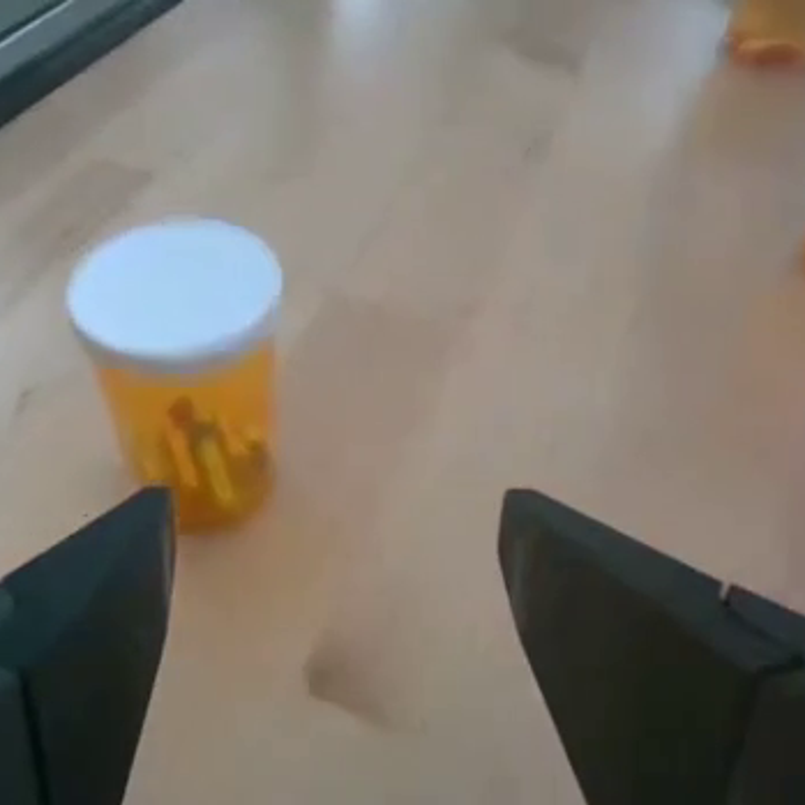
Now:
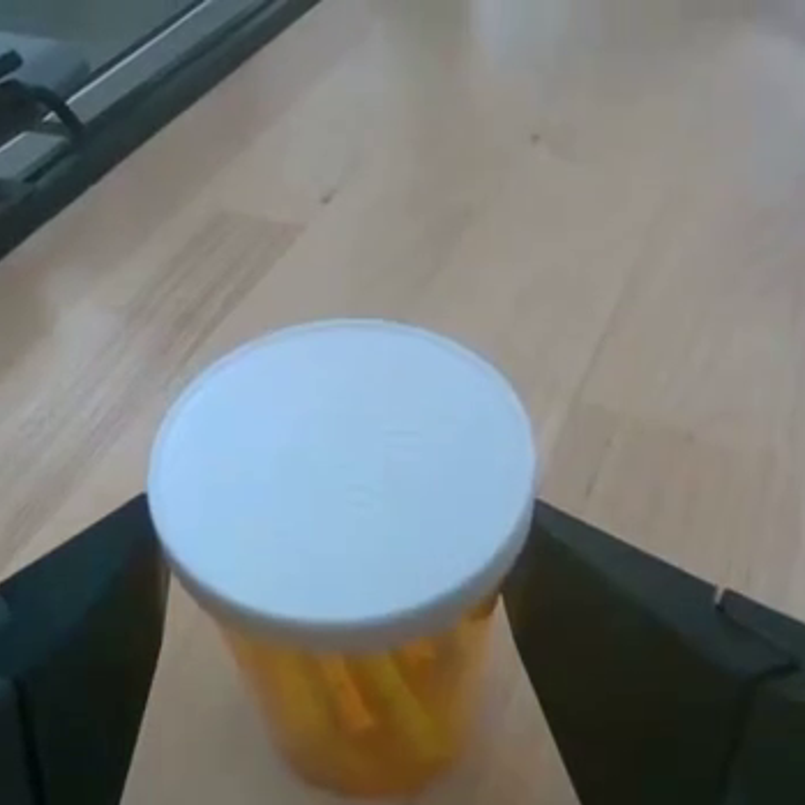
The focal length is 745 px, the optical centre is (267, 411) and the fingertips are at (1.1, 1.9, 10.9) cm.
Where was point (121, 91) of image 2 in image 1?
[14, 61]
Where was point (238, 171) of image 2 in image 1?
[111, 131]
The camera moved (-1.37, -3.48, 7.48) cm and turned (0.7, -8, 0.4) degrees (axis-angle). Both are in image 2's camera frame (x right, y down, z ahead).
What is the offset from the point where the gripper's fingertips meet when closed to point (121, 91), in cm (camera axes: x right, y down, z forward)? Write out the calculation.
Same point in image 1: (14, 61)
Lens distortion: small
With the camera's turn undone = (14, 61) rotated by (-0.7, 8, -0.4) degrees = (124, 86)
Disparity in y = 86 - 91 = -5 px, too small to triangulate
Depth ≈ 29.9 cm
Right of the camera ≈ -5.9 cm
Down from the camera ≈ -13.0 cm
From the fingertips = (right, down, depth) - fingertips = (-5.9, -13.0, 29.9) - (1.1, 1.9, 10.9) = (-7.0, -14.9, 19.0) cm
Between the fingers? no
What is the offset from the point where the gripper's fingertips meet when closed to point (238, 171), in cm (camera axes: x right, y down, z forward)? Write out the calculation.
Same point in image 1: (111, 131)
Lens distortion: small
With the camera's turn undone = (111, 131) rotated by (-0.7, 8, -0.4) degrees = (216, 147)
Disparity in y = 147 - 171 = -24 px
Pixels from centre = 147 - 411 = -264 px
Depth = (focal length × move down - pixels from centre × move ahead) / disparity = (745 × (-3.48) - (-264) × 7.48) / (-24) = (-2592.6 - (-1974.72)) / (-24) = -617.88 / (-24) = 25.7 cm
Right of the camera = (x - centre x) × depth / focal length = (238 - 267) × 25.7 / 745 = -1.0 cm
Down from the camera = (y - centre y) × depth / focal length = (171 - 411) × 25.7 / 745 = -8.3 cm
From the fingertips = (right, down, depth) - fingertips = (-1.0, -8.3, 25.7) - (1.1, 1.9, 10.9) = (-2.1, -10.2, 14.8) cm
Between the fingers? no
